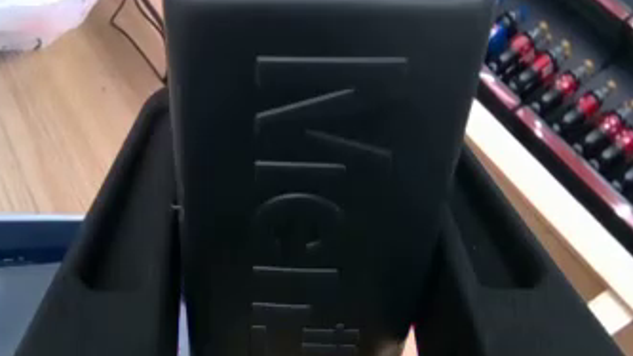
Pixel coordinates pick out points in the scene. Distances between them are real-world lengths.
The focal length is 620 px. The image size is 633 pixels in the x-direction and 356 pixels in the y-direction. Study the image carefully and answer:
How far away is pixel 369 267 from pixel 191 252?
24 millimetres

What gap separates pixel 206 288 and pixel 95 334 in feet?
0.06

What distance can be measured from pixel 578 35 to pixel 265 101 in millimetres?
2208

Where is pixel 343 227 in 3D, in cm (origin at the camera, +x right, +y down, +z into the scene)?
(0.3, 0.6, 8.2)

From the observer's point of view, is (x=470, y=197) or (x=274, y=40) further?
(x=470, y=197)

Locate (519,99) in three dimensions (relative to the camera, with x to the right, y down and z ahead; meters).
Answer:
(0.632, -0.250, 2.022)

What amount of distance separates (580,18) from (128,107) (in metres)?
1.98

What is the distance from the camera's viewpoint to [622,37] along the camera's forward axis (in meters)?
2.02

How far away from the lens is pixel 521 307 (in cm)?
8.2

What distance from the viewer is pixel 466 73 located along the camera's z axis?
6.8cm

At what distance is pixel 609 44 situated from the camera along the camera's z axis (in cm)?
203.7

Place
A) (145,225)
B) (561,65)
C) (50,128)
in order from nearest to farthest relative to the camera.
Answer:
(145,225) < (50,128) < (561,65)

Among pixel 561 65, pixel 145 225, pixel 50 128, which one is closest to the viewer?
pixel 145 225

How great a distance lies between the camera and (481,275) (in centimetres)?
9.0

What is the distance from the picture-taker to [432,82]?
0.224ft

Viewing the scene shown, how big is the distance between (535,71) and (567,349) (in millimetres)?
2094

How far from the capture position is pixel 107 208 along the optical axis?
0.292 ft

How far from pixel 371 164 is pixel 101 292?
37mm

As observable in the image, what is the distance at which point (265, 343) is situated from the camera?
0.10 meters

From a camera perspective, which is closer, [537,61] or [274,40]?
[274,40]

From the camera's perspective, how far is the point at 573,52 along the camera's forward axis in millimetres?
2043

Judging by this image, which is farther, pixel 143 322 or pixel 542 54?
pixel 542 54

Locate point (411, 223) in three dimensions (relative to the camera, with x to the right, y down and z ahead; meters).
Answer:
(0.012, 0.006, 0.082)
